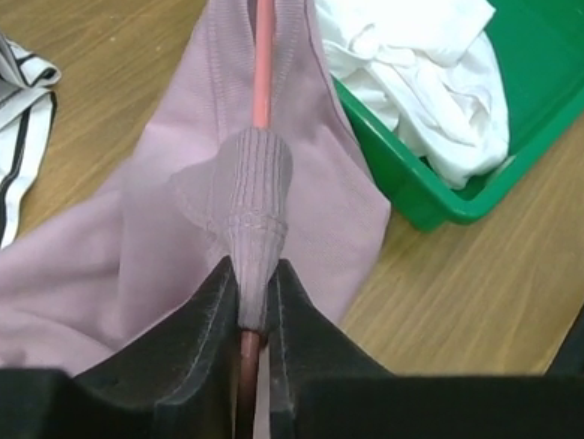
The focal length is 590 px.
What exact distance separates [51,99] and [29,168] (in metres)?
0.05

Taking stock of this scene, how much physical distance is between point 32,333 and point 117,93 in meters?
0.18

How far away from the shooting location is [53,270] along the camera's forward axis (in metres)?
0.31

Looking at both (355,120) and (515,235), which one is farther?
(515,235)

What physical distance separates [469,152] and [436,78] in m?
0.06

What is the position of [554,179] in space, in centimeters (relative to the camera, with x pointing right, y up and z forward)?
(20.8, 3.2, 46.5)

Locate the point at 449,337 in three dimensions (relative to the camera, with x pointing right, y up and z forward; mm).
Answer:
(103, -77, 386)

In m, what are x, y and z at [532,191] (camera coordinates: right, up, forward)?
(0.185, 0.022, 0.454)

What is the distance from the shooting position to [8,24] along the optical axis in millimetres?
402

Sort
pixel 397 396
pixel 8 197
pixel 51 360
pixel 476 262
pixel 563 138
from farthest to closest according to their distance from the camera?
pixel 563 138, pixel 476 262, pixel 8 197, pixel 51 360, pixel 397 396

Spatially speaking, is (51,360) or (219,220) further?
(51,360)

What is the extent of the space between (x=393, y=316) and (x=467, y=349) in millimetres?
54

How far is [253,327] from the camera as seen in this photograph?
0.13 meters

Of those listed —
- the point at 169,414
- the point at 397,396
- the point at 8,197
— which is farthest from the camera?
the point at 8,197

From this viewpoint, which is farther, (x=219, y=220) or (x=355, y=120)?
(x=355, y=120)

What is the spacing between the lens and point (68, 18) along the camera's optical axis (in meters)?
0.42

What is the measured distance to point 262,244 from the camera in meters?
0.13

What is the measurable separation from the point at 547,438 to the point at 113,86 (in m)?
0.41

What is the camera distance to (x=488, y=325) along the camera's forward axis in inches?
15.63

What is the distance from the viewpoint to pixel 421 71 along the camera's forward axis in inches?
16.92

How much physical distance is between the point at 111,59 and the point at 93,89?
2.9 cm

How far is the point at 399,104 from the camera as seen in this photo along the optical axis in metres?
0.41

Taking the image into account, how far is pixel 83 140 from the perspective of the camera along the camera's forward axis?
0.38 meters
